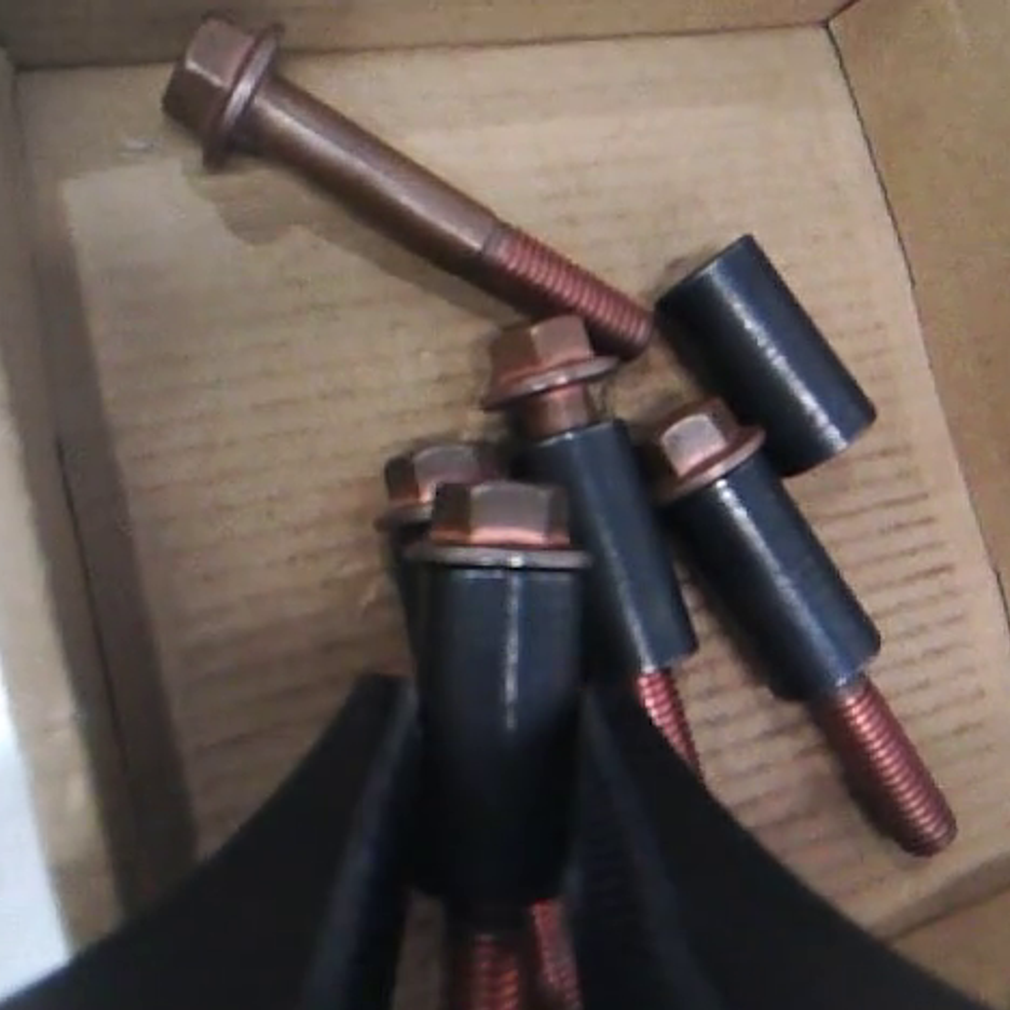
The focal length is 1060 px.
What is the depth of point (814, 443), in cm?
14.8
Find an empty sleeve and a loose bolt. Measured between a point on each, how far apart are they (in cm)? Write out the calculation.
Empty sleeve: pixel (775, 348), depth ≈ 14.6 cm
Loose bolt: pixel (378, 175), depth ≈ 13.7 cm
Offset across the image ≈ 5.7 cm
Depth offset = 14.6 - 13.7 = 0.9 cm
Total distance = sqrt(offset across the image^2 + depth offset^2) = sqrt(5.7^2 + 0.9^2) = 5.8 cm
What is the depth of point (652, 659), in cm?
13.3
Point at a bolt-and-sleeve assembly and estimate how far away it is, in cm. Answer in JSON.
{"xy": [503, 650], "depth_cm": 10.7}
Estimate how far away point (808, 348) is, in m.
0.148
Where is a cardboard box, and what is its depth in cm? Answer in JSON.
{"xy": [959, 216], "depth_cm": 16.6}
